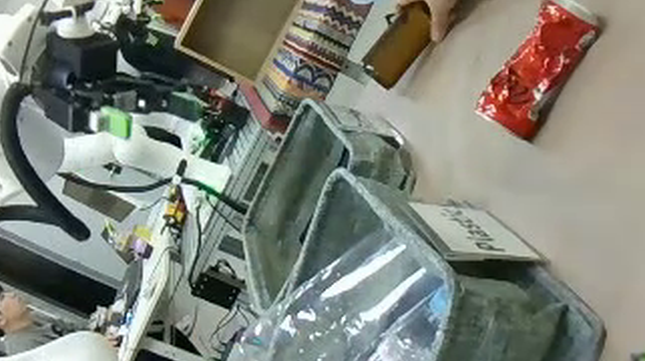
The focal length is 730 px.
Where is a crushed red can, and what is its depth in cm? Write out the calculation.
Location: (517, 97)
Edges: (501, 125), (578, 3)
Span in pixels = √((578 − 501)² + (125 − 3)²) = 144 px
True span ≈ 12.4 cm
Distance = focal length × true span / span in pixels = 730 × 12.4 / 144 = 62.9 cm
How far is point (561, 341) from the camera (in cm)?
46.0
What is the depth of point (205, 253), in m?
2.47
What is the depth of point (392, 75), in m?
0.92
